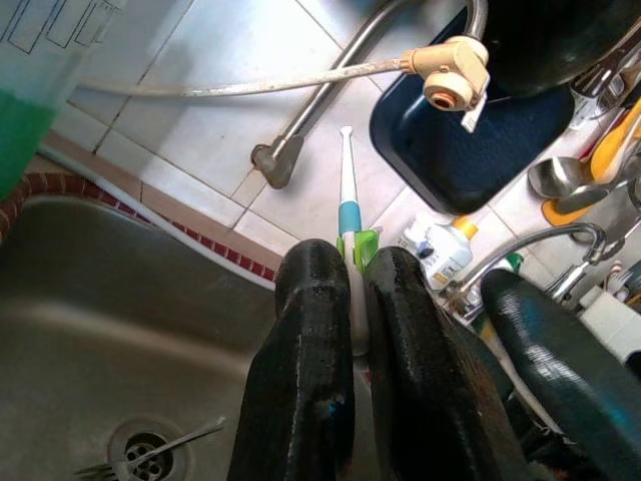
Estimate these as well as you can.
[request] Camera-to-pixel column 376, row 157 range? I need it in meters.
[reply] I'd estimate 0.587 m.
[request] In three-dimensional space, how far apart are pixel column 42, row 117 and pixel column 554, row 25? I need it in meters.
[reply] approx 0.456 m
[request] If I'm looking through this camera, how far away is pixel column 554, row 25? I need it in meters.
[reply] Around 0.399 m.
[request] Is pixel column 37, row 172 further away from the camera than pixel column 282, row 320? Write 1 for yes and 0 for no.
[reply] 1
